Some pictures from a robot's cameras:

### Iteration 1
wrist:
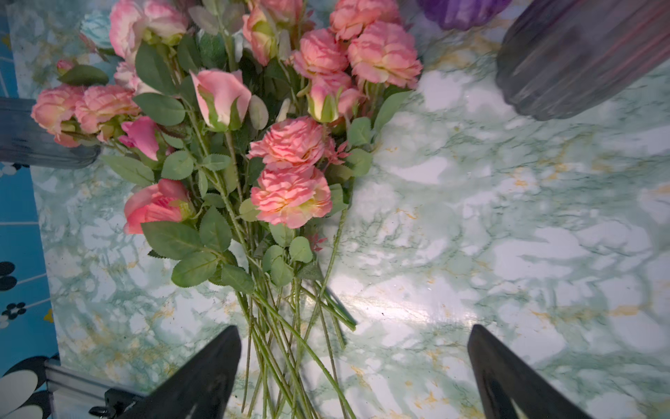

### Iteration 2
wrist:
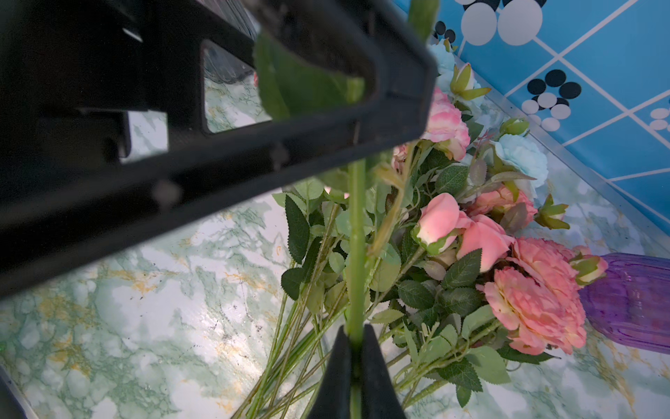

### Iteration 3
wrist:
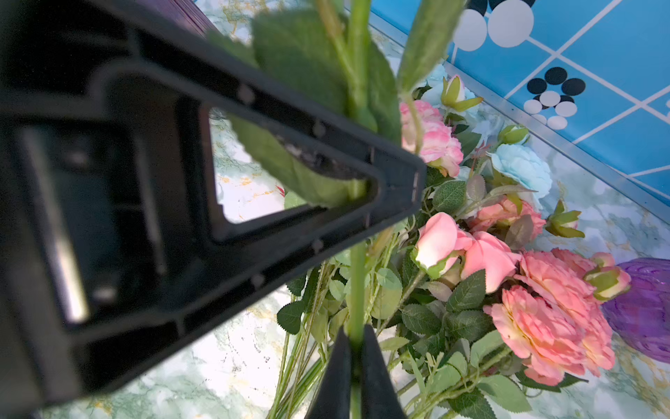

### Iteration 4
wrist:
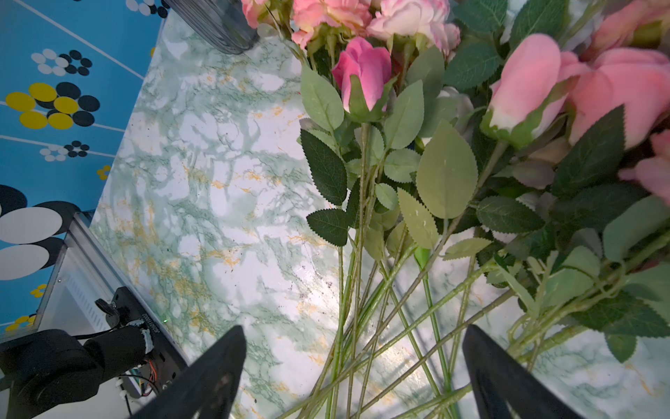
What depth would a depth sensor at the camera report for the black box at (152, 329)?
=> Around 37.4 cm
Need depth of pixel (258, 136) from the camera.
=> Around 33.1 cm
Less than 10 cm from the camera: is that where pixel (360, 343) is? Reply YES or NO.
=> NO
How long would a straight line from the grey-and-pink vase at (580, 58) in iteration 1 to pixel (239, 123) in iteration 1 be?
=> Around 29.6 cm
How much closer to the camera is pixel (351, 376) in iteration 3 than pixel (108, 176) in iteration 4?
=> 41.2 cm
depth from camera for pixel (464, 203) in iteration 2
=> Around 29.4 cm
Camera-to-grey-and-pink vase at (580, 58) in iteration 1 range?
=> Around 16.2 cm
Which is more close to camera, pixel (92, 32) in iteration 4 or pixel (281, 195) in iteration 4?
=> Pixel (281, 195) in iteration 4
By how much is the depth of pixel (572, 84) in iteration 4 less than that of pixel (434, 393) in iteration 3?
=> 8.5 cm
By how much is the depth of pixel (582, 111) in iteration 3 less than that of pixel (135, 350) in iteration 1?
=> 10.3 cm
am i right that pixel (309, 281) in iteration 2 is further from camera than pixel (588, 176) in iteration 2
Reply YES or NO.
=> NO
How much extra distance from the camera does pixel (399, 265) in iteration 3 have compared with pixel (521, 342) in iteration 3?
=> Around 6.5 cm
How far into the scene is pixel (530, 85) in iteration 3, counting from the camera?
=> Around 35.1 cm
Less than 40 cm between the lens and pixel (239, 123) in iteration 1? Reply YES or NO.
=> YES
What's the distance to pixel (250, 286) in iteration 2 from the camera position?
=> Around 30.8 cm
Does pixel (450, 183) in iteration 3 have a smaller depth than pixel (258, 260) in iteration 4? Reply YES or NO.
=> YES
